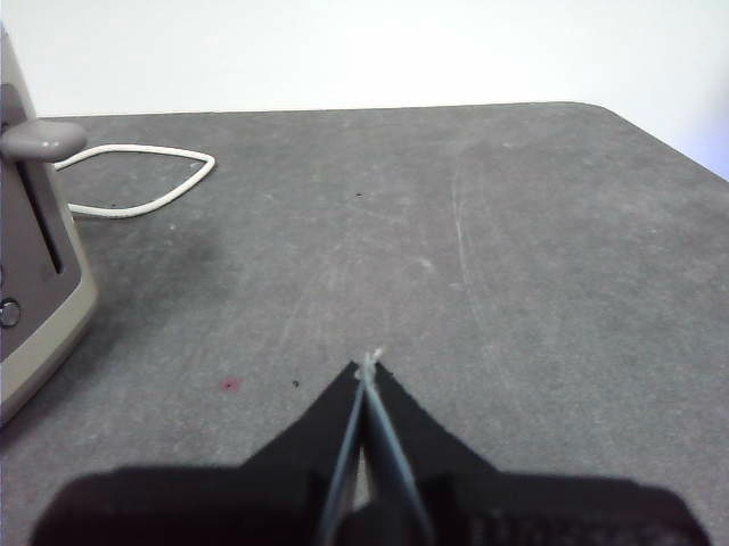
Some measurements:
Would you say the stubby button is less than 500 mm from the gripper's fingertips? Return a boolean.
Answer: True
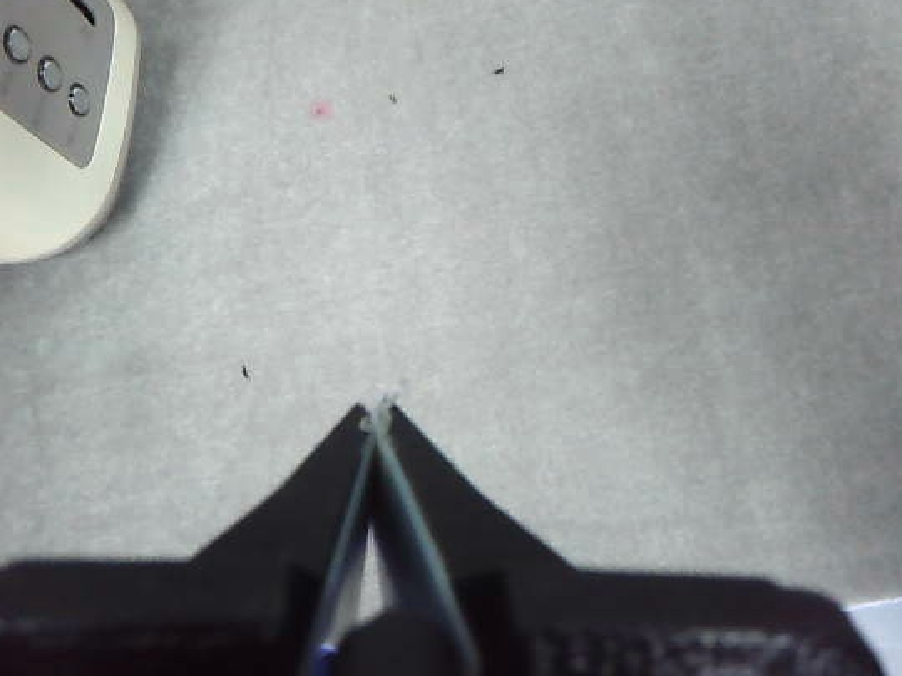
Would you say the button is less than 500 mm from the gripper's fingertips? Return a boolean.
Answer: True
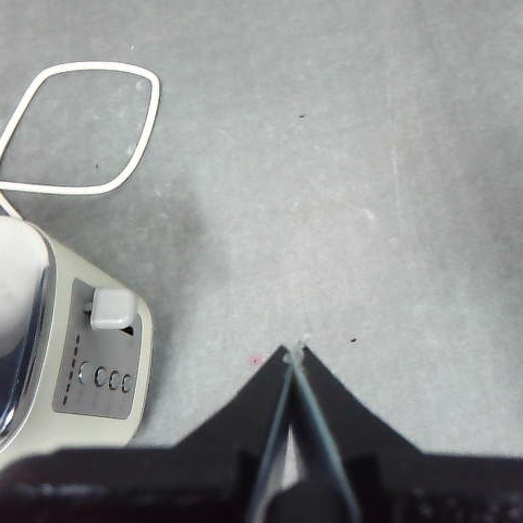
Would you say the toaster is less than 100 mm from the gripper's fingertips? Return a boolean.
Answer: False
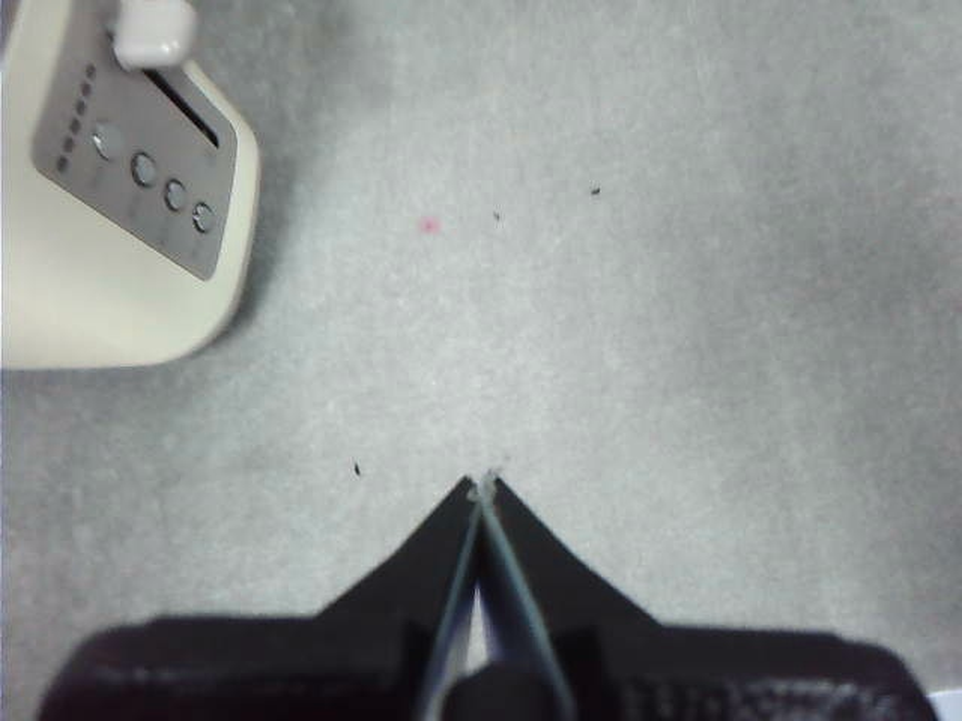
Would you say the button seen at <107, 141> is less than 120 mm from the gripper's fingertips? Return a boolean.
Answer: False
